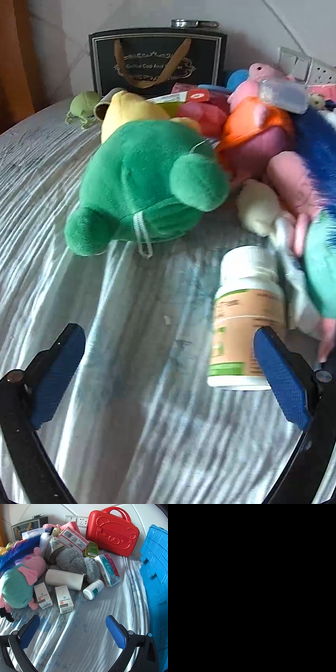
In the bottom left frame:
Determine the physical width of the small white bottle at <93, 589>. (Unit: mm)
approximately 32 mm

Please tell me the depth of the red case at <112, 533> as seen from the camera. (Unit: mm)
approximately 286 mm

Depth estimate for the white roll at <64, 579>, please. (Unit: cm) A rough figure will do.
approximately 20 cm

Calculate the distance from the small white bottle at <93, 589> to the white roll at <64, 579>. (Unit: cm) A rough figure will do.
approximately 8 cm

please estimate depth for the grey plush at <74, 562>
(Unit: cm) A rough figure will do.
approximately 21 cm

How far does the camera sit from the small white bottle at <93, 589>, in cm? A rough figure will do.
approximately 20 cm

